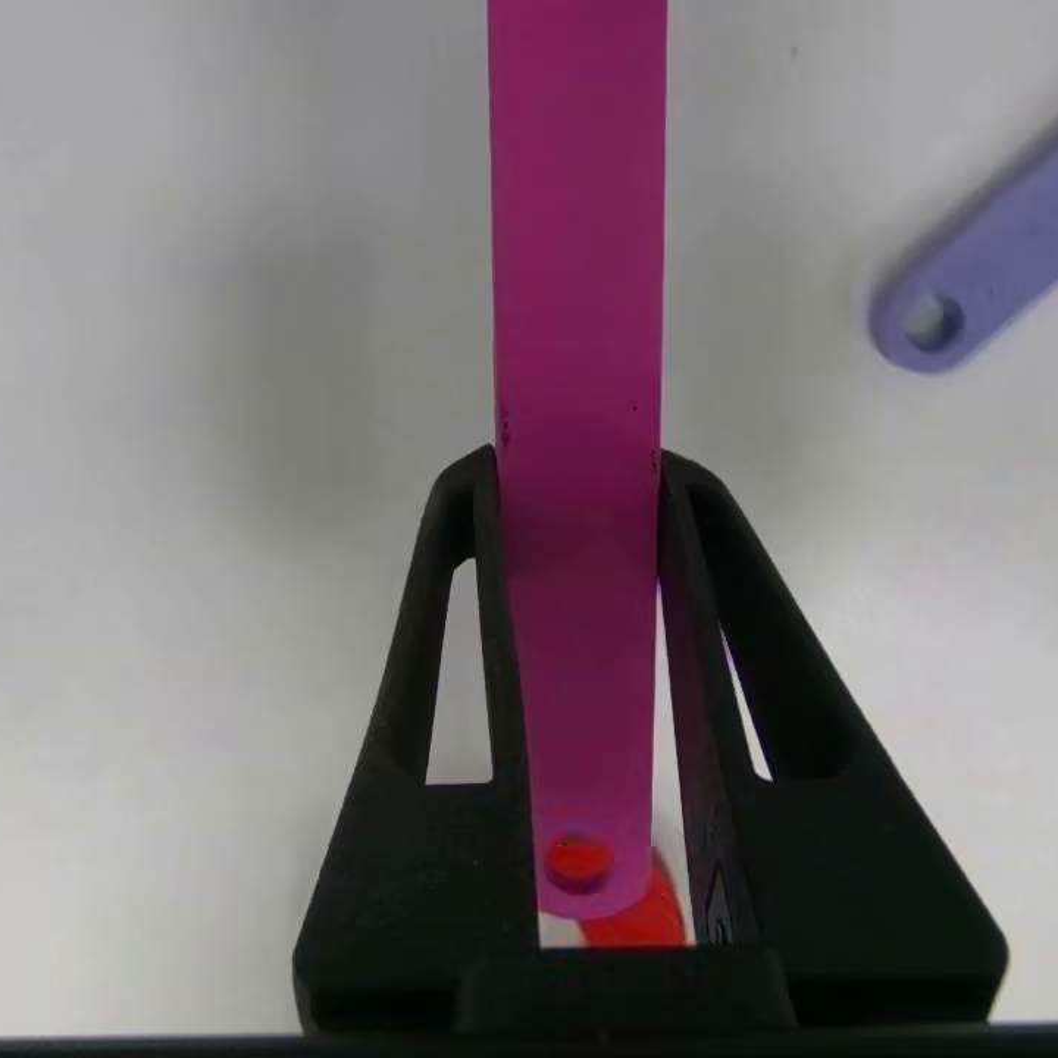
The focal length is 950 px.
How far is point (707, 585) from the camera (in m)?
0.10
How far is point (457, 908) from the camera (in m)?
0.07
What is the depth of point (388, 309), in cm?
16.7
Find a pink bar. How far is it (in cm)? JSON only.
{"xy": [575, 49], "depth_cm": 10.2}
